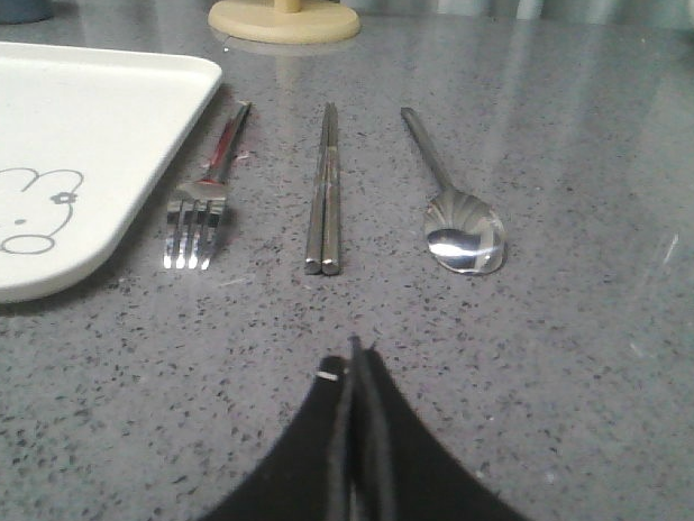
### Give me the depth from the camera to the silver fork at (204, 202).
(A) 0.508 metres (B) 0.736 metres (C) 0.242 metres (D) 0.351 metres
C

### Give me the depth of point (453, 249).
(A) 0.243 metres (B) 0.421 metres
A

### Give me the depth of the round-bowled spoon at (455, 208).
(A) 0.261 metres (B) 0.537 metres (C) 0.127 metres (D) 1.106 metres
A

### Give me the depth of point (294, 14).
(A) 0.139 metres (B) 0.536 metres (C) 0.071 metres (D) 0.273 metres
B

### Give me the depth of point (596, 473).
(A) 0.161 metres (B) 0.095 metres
A

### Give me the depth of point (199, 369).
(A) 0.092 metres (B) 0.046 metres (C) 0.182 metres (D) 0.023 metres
C

